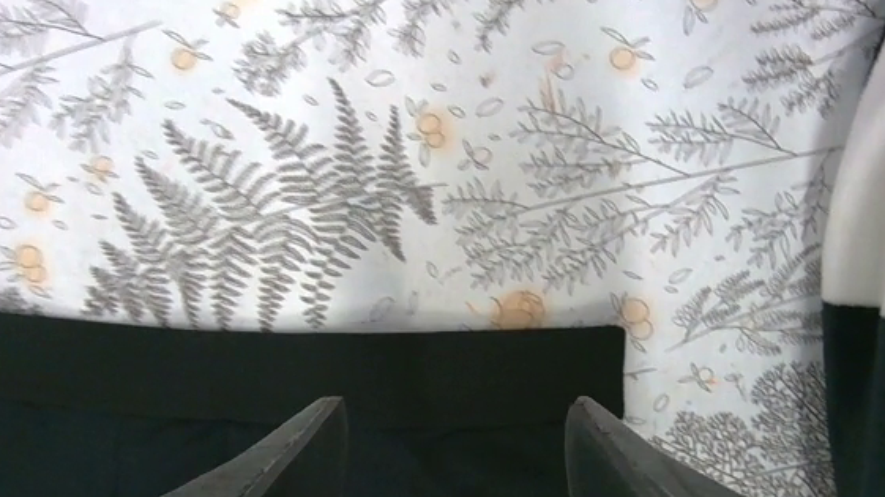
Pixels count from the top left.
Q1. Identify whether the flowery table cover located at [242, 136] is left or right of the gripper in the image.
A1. In the photo, the flowery table cover located at [242, 136] is found to the left of the gripper.

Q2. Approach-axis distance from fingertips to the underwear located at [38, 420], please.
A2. Measured along the approach axis, the fingertips are short of the underwear located at [38, 420] by 7 cm.

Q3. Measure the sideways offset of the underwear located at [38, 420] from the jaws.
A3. Compared with the fingertips, the underwear located at [38, 420] sits off to the side by 18 cm to the left.

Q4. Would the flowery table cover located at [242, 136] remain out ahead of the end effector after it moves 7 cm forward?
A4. yes

